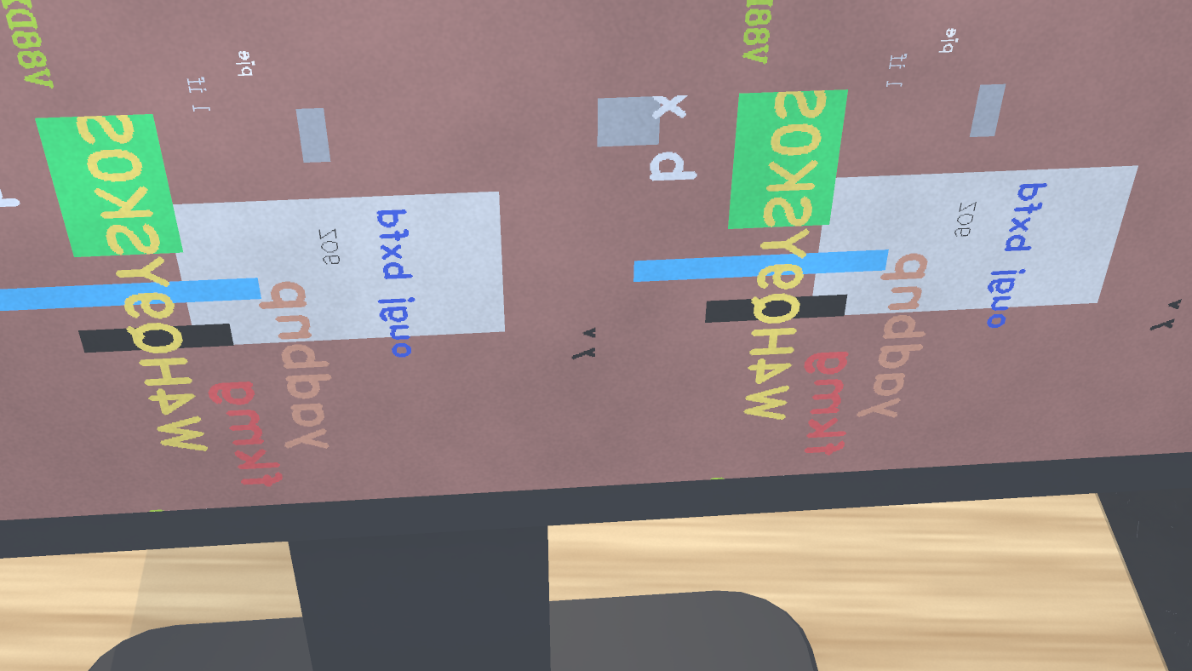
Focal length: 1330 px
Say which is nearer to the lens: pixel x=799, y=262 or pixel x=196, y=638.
Closer: pixel x=799, y=262
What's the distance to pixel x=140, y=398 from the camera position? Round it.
Estimated at 0.24m.
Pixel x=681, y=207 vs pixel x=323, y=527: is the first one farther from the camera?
No.
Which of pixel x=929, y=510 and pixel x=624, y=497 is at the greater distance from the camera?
Pixel x=929, y=510 is further away.
